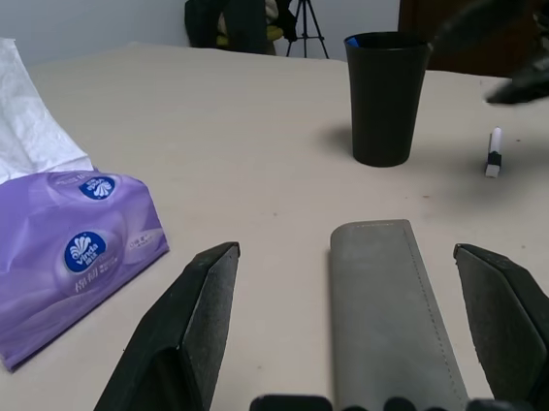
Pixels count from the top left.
Operator: If the white tissue were slid sideways to the farther side edge of the photo, which edge would it reach, right or left?
Robot: right
Operator: Which vertical edge of the picture, left or right, is furthest from the white tissue?
Robot: right
Operator: Does the black cup come before or after the image centre in a left-to-right scan?
Robot: after
Operator: If something struck the black cup on its right as seen in the photo, would the black cup move toward the middle or the edge of the frame?
Robot: the middle
